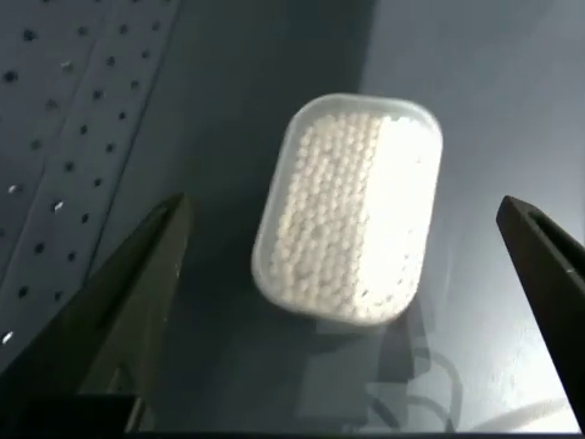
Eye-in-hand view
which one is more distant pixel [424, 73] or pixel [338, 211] pixel [424, 73]
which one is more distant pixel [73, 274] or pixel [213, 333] pixel [73, 274]
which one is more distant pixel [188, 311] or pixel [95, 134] pixel [95, 134]
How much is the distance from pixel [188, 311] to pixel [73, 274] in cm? 8.8 centimeters
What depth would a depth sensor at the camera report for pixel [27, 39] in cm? 24.8 centimeters
